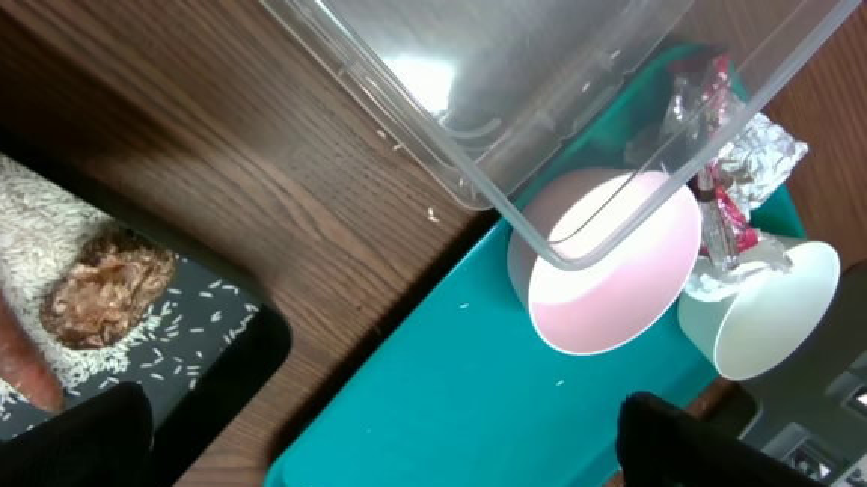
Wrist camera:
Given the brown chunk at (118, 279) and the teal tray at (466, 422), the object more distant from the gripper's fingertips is the teal tray.
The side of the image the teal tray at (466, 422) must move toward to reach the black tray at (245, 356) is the left.
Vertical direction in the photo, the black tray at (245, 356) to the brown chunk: up.
